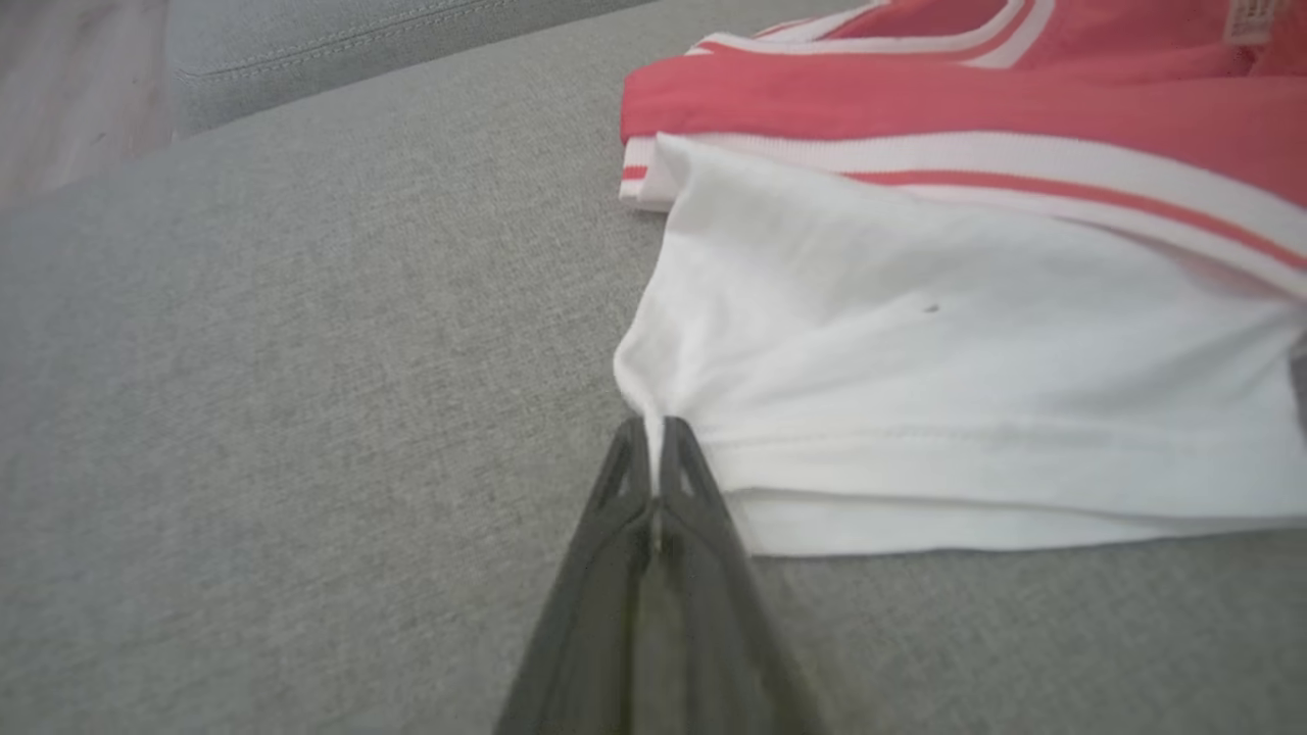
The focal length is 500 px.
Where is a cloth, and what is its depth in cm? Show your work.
Pixel: (968, 376)
Endpoints: (934, 547), (1006, 211)
Size in pixels = √((1006 − 934)² + (547 − 211)²) = 344 px
Actual size ≈ 6.7 cm
Depth = focal length × actual size ÷ size in pixels = 500 × 6.7 ÷ 344 = 9.7 cm
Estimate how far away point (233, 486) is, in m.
0.103
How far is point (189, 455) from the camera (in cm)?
10.7
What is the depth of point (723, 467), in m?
0.097
